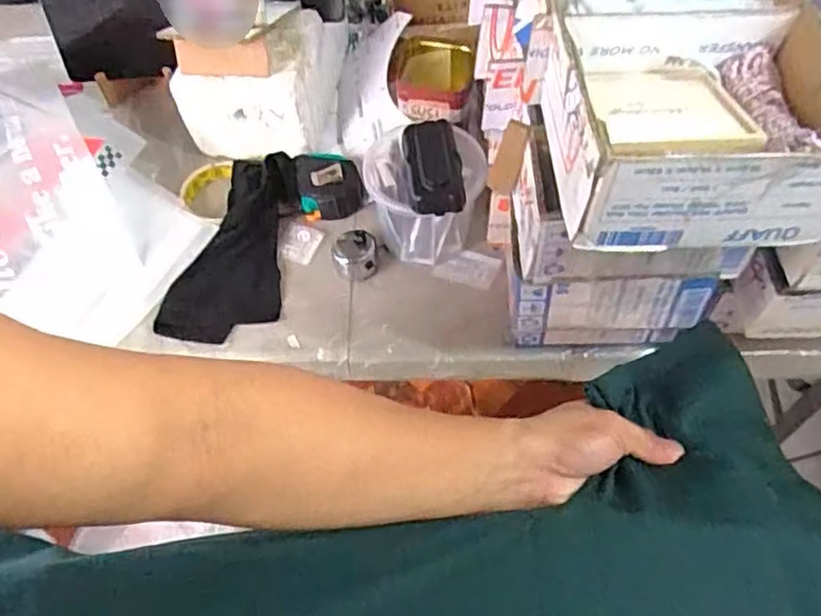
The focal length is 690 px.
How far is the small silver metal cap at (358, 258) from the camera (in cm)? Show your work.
Opposite edges: (355, 228), (355, 282)
Actual size ≈ 5.4 cm
Apparent size = 282 - 228 = 54 px
Distance = focal length · actual size / apparent size = 690 · 5.4 / 54 = 69.0 cm
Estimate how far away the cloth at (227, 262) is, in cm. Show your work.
Opposite edges: (290, 158), (194, 343)
Actual size ≈ 22.0 cm
Apparent size = √((290 - 194)² + (343 - 158)²) = 208 px
Distance = focal length · actual size / apparent size = 690 · 22.0 / 208 = 73.0 cm
